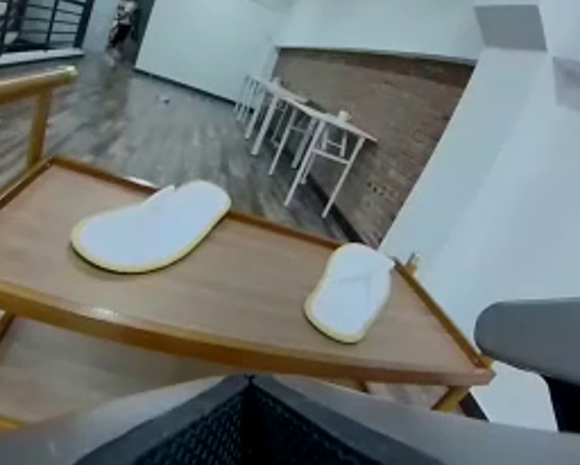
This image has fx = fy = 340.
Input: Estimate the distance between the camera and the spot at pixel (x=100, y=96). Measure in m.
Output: Roughly 3.28 m.
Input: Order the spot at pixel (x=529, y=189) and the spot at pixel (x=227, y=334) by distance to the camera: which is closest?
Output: The spot at pixel (x=227, y=334).
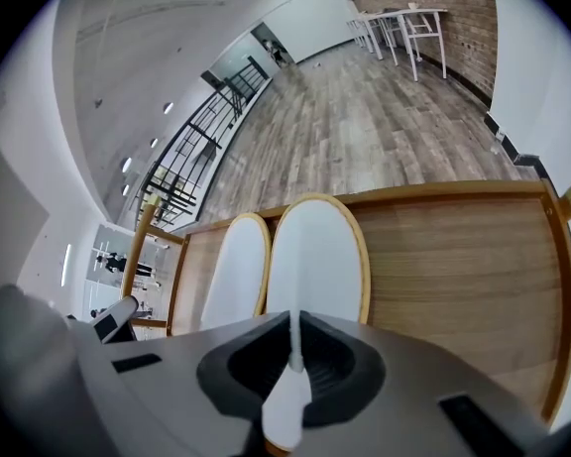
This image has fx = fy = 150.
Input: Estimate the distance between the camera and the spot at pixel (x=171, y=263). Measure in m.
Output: Roughly 2.61 m.
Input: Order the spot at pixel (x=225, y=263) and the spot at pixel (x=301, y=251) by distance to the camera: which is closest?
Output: The spot at pixel (x=301, y=251).
